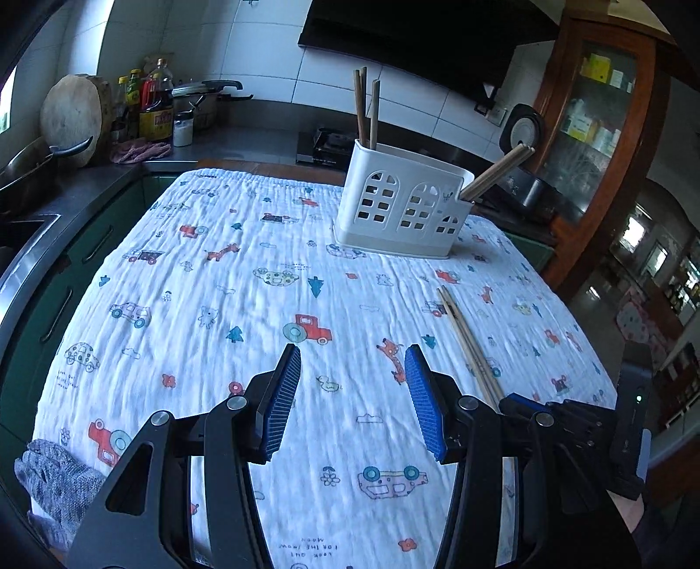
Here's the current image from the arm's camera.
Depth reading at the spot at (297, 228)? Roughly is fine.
388 mm
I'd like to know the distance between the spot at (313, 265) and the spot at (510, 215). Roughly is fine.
947 mm
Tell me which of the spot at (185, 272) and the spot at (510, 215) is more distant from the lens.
the spot at (510, 215)
